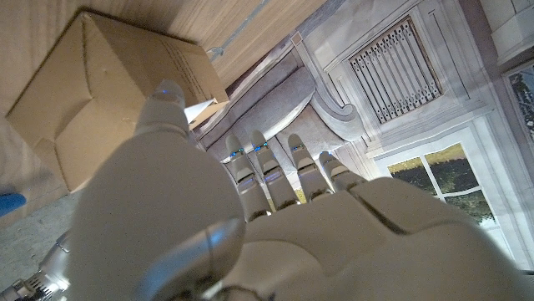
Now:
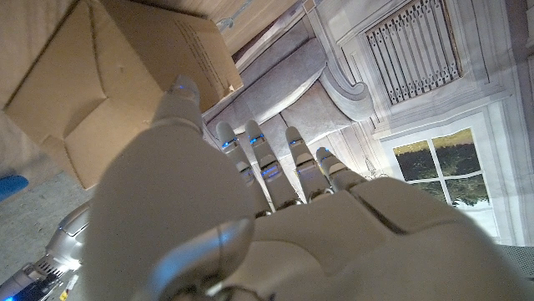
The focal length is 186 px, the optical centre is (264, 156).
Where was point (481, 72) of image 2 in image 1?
[460, 89]
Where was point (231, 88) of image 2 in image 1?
[215, 100]
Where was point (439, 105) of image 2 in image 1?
[426, 122]
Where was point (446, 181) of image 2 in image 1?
[446, 198]
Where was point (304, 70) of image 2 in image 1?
[296, 95]
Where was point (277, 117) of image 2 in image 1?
[273, 140]
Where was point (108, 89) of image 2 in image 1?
[93, 90]
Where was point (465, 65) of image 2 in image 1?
[444, 84]
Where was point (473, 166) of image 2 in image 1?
[470, 182]
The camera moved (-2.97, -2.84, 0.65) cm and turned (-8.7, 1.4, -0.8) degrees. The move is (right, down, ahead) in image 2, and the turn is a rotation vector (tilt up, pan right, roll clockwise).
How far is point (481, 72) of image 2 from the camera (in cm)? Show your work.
Match in image 1: (460, 89)
Lens distortion: small, but non-square pixels can throw off triangulation
Estimated depth ≈ 39.2 cm
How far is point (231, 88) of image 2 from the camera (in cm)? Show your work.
Match in image 1: (215, 100)
Lens distortion: small, but non-square pixels can throw off triangulation
Estimated depth ≈ 21.5 cm
